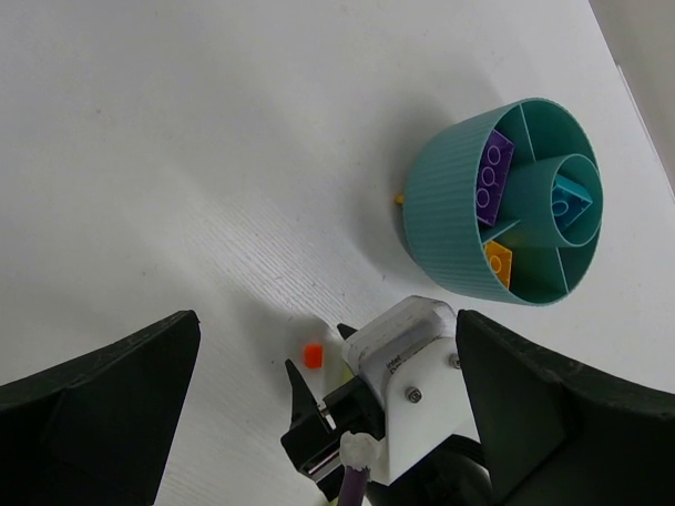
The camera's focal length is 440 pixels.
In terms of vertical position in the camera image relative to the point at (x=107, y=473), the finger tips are further up.
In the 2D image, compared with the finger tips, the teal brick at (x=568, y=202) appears higher.
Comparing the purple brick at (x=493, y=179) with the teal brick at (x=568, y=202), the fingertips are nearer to the purple brick.
